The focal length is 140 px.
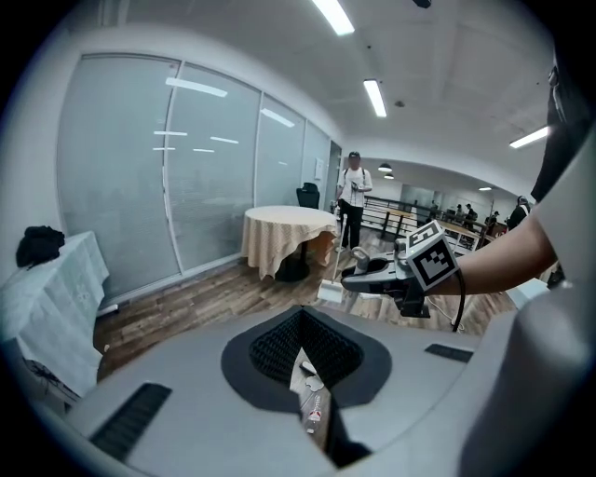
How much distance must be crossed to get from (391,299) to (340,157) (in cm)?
406.7

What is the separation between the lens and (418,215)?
135.04 inches

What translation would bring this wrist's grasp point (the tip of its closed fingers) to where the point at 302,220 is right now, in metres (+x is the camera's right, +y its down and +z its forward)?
(0.009, -0.193, 1.130)

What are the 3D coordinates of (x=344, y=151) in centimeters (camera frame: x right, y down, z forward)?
(135.1, -262.1, 387.3)

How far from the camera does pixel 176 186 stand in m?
1.064

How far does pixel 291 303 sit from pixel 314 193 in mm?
1639

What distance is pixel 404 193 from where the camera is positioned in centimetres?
412.5

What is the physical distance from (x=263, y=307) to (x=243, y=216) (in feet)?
3.969

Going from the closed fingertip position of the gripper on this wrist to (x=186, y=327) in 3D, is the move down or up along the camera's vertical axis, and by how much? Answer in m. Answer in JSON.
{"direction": "down", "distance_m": 0.664}

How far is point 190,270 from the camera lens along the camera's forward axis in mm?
1377

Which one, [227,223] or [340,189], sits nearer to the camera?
[227,223]

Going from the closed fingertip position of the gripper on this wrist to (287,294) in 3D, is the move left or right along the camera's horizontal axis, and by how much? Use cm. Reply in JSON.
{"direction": "left", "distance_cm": 13.8}

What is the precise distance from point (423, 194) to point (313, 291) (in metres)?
5.010

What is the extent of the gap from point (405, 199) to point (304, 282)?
15.670 feet

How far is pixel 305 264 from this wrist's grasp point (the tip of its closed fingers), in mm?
1808

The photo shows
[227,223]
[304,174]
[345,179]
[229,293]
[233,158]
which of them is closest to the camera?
[229,293]

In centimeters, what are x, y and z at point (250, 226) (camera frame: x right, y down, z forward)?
(-43.9, -8.2, 121.2)

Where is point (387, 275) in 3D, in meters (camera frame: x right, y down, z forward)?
(0.142, 0.064, 0.203)

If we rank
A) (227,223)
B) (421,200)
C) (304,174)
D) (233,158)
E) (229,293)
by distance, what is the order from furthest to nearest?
(421,200) → (304,174) → (227,223) → (233,158) → (229,293)

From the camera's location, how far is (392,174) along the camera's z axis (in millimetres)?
4232

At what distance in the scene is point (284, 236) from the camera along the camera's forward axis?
1124mm

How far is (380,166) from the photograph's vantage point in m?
4.425

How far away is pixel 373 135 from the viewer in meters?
3.243

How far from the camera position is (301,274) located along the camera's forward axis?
1.662 metres

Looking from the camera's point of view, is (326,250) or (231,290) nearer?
(231,290)

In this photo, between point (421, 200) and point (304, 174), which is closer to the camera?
point (304, 174)

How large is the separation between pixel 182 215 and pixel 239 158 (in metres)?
0.932
